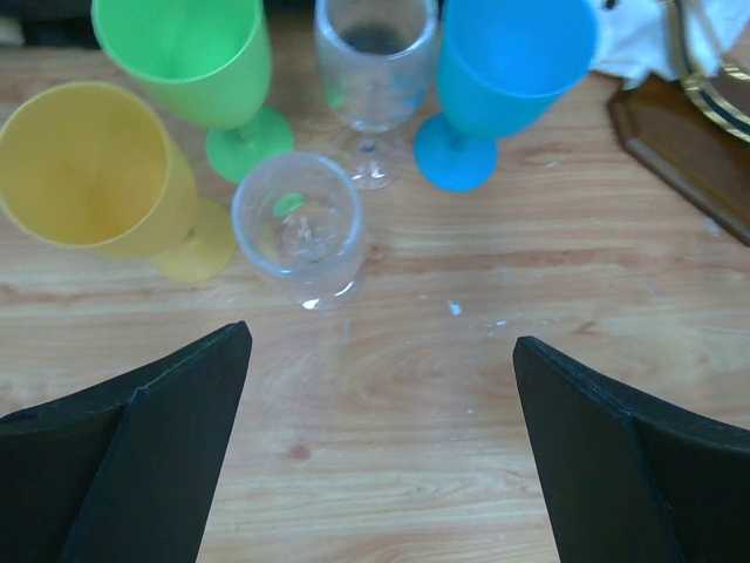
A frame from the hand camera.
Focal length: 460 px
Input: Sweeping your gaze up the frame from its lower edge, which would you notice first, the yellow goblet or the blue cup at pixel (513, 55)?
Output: the yellow goblet
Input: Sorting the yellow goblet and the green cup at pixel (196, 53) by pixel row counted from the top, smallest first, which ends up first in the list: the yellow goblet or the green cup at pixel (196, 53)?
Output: the green cup
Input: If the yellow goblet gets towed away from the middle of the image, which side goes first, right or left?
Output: left
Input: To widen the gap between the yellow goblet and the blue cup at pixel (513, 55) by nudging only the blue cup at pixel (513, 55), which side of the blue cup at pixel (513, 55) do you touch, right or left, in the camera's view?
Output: left
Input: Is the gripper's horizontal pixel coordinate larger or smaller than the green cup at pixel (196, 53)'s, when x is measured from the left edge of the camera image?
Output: larger
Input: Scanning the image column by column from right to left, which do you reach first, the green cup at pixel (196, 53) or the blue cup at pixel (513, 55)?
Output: the blue cup
